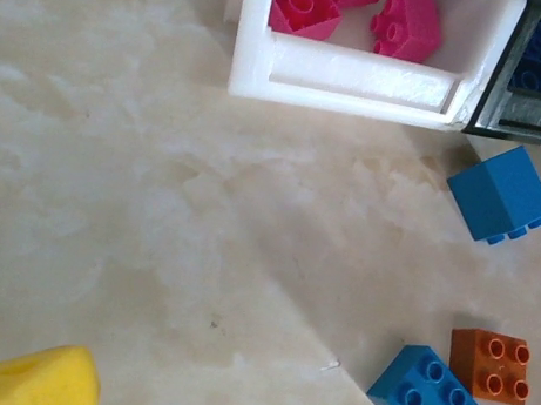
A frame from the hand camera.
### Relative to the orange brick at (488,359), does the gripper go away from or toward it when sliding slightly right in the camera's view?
toward

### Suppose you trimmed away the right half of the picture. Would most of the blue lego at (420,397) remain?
no

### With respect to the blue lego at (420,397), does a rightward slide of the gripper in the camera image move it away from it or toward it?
toward it

